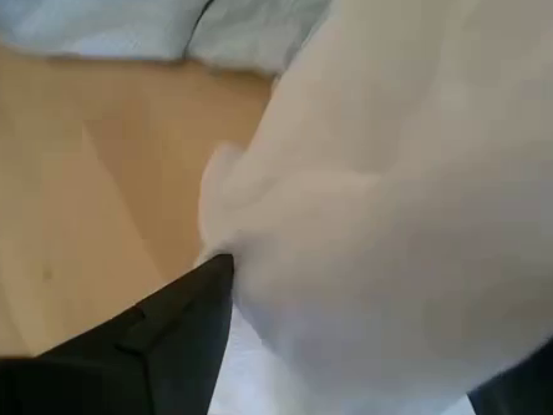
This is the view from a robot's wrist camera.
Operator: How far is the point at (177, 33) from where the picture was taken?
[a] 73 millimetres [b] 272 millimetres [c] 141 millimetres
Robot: [b] 272 millimetres
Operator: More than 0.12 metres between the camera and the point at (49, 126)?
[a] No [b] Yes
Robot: [b] Yes
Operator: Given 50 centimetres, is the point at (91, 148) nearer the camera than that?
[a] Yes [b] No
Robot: [a] Yes
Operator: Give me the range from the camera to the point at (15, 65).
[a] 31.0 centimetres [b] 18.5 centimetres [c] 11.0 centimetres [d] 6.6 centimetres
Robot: [a] 31.0 centimetres
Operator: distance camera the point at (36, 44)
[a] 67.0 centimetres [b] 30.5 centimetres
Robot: [b] 30.5 centimetres
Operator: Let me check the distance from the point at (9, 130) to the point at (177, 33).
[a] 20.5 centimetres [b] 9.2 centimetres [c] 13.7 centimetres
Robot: [c] 13.7 centimetres
